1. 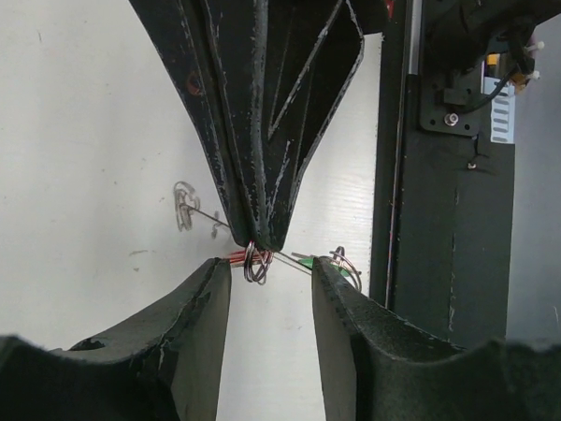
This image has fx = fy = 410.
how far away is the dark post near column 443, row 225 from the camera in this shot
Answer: about 43.7 cm
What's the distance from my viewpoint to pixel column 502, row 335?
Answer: about 43.6 cm
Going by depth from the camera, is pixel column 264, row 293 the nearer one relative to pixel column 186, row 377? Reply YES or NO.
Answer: NO
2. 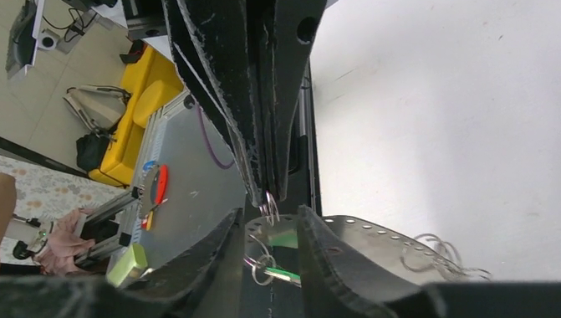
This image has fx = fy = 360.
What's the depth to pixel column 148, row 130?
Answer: about 106.2 cm
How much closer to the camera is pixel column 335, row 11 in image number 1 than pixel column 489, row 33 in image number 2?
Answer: 33.3 cm
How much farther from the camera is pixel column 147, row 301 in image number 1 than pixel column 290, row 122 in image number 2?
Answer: 24.1 cm
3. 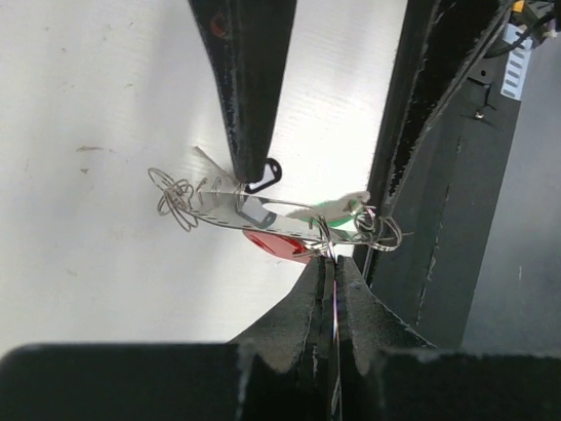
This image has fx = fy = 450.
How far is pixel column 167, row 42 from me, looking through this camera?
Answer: about 35.7 cm
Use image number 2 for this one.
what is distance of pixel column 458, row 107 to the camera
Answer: about 43.8 cm
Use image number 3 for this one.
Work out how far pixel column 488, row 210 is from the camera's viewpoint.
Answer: about 45.8 cm
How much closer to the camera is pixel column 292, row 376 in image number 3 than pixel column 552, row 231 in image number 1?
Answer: 41.4 cm
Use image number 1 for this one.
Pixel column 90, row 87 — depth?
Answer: about 39.4 cm
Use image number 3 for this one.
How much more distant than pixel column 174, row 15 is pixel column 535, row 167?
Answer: about 11.7 cm
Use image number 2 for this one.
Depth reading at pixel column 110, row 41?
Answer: about 314.4 cm
